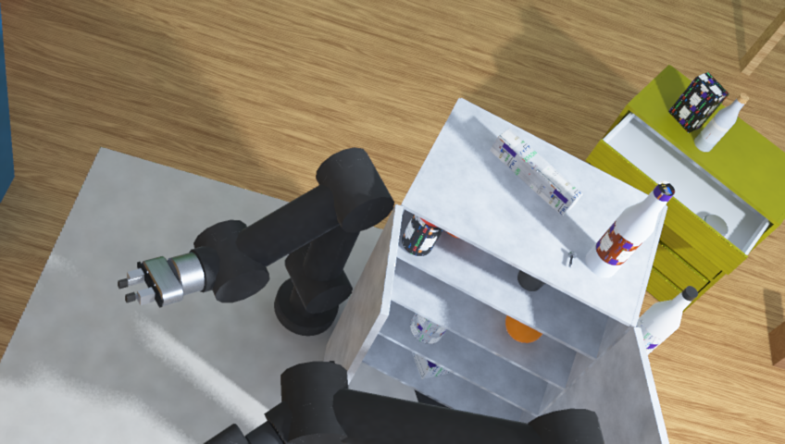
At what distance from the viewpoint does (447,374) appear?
2028mm

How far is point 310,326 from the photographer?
196.9cm

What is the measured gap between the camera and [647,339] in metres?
2.095

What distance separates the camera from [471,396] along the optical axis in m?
2.013

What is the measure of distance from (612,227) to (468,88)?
215.2 centimetres

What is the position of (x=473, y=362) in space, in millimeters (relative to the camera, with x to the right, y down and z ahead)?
(173, 299, 1905)

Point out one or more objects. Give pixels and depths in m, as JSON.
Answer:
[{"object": "box", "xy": [535, 172], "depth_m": 1.650}]

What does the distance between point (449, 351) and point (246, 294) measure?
46.5 cm

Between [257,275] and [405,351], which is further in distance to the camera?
[405,351]

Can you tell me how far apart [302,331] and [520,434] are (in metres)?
0.785

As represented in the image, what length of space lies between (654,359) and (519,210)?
66.27 inches

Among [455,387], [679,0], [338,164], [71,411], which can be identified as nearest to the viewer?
[338,164]

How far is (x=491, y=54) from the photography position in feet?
12.387

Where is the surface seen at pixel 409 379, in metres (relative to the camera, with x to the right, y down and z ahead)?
(0.038, 0.352, 1.992)

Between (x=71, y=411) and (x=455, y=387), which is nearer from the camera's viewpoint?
(x=71, y=411)

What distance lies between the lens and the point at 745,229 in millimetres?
2881

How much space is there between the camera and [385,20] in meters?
3.706

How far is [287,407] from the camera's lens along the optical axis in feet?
4.495
